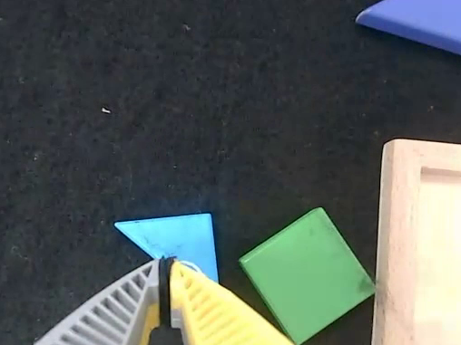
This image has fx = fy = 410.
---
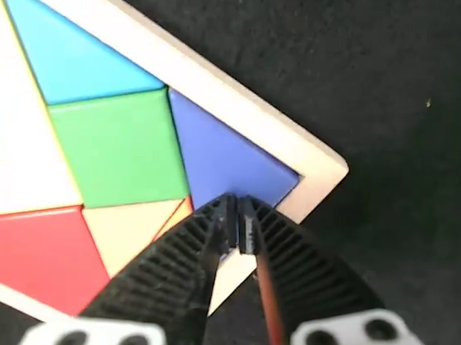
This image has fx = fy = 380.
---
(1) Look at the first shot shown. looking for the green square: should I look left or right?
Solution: Right
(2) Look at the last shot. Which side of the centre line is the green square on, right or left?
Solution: Left
